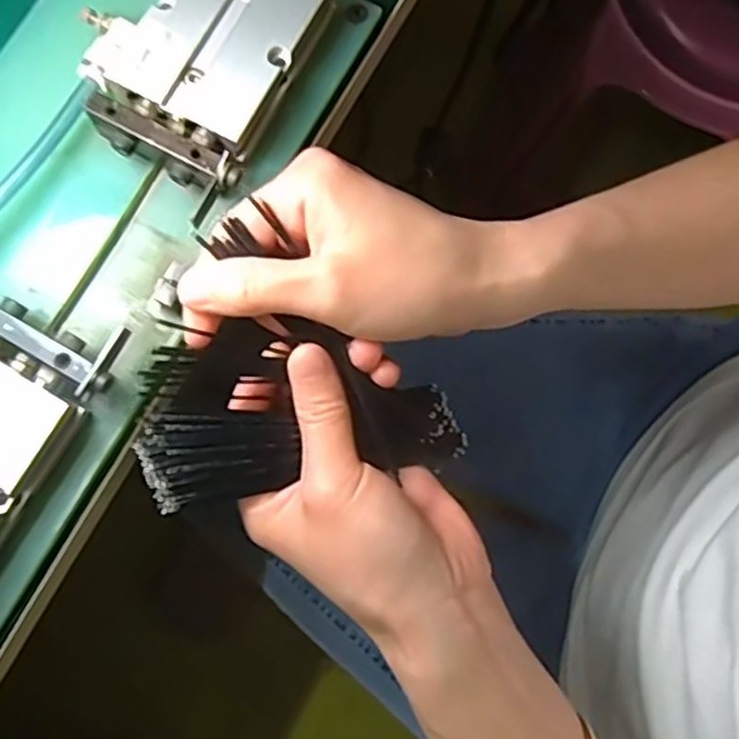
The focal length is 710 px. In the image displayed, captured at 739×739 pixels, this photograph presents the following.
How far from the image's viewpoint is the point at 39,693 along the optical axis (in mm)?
889

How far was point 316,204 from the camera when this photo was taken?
231 millimetres

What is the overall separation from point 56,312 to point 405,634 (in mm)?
166

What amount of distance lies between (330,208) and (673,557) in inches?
9.60

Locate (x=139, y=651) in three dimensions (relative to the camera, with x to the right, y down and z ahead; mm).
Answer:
(-328, 400, 1007)

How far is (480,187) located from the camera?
960 mm

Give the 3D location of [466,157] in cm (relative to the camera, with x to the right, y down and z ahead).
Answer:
(13.0, -28.6, 95.0)

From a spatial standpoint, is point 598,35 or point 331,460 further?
point 598,35

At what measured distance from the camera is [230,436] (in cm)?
25.4

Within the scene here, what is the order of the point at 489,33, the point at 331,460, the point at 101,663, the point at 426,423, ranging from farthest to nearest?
the point at 101,663 → the point at 489,33 → the point at 426,423 → the point at 331,460

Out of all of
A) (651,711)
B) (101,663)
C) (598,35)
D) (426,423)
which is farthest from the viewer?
(101,663)

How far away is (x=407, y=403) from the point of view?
264 mm

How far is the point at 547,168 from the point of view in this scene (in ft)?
3.09

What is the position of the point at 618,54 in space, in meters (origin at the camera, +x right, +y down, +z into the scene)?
(0.233, -0.296, 0.664)

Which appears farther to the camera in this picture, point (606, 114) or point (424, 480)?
point (606, 114)

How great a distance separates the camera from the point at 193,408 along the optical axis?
25.3 centimetres

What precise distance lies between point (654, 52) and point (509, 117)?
29.0 cm

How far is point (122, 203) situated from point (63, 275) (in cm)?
3.4

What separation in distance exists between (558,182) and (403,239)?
0.79m

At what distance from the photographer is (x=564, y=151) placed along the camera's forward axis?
0.93m

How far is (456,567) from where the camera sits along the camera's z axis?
252 millimetres

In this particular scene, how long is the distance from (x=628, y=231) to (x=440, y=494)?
0.385 ft

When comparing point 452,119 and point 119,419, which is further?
point 452,119
